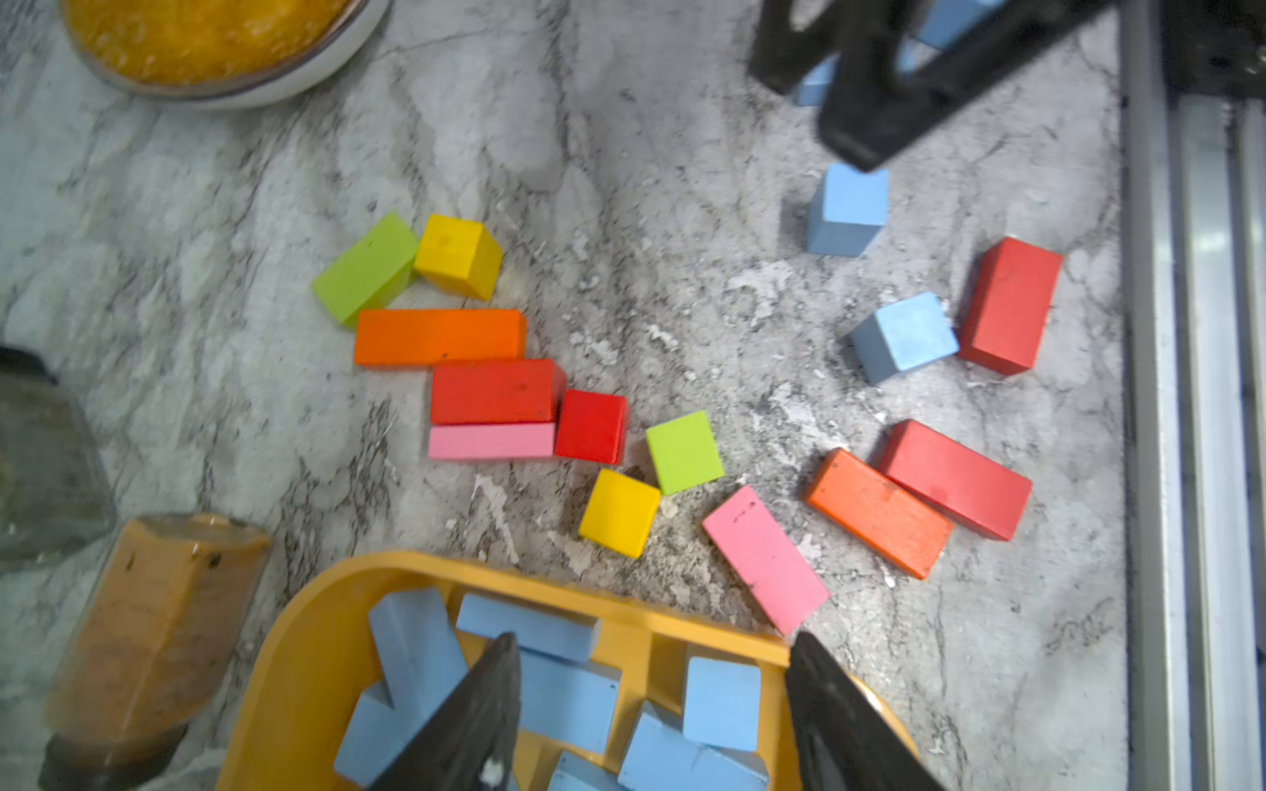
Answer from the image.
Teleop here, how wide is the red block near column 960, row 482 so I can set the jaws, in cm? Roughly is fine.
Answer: About 3 centimetres.
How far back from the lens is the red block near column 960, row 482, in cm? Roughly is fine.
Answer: About 20 centimetres.
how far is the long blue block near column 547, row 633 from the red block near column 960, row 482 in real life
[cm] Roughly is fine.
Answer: About 20 centimetres.
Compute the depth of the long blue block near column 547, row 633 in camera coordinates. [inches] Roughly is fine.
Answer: About 7 inches.
